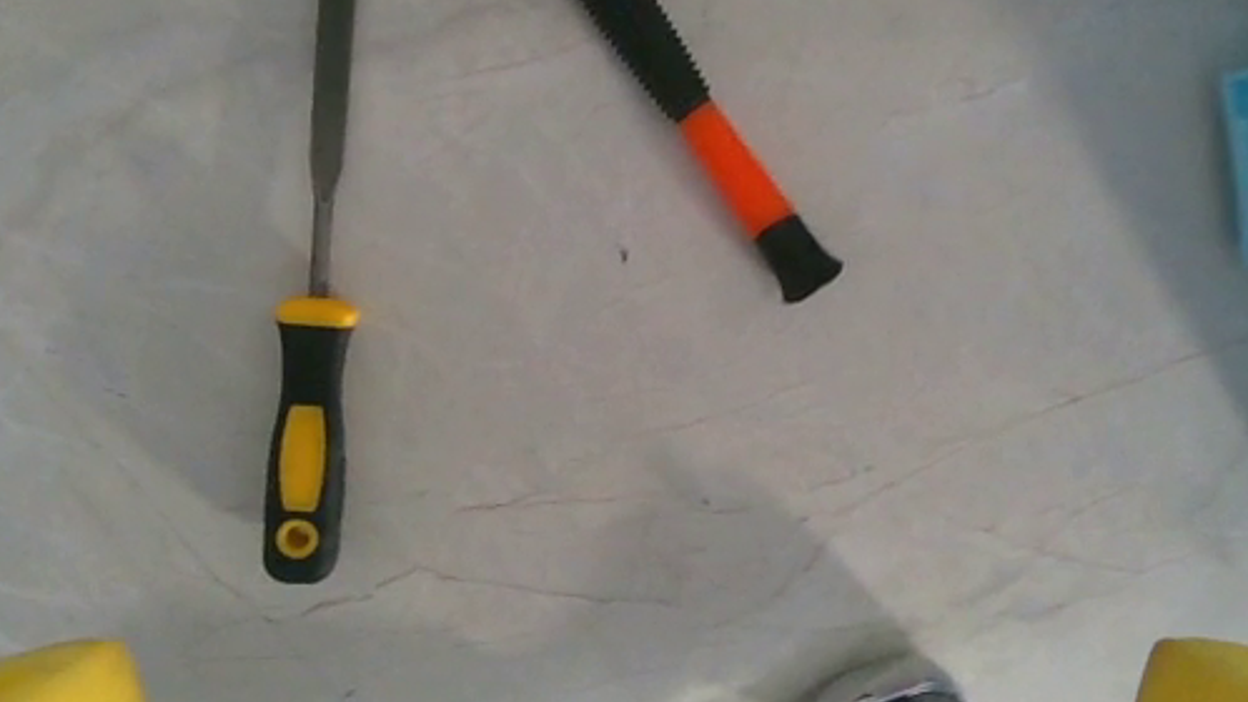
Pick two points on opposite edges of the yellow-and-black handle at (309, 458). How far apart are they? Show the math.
Actual span: about 6.0 cm
Endpoints: (302, 583), (319, 298)
Span in the image = sqrt((319 - 302)^2 + (583 - 298)^2) = 286 px
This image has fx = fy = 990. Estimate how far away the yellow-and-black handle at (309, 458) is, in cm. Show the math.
Depth = focal length * actual span / span in the image = 990 * 6.0 / 286 = 20.8 cm
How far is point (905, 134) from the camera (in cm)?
23.3
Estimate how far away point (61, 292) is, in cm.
20.7
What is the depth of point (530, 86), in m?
0.218
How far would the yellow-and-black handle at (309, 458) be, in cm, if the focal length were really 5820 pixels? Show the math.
Depth = focal length * actual span / span in the image = 5820 * 6.0 / 286 = 122.1 cm
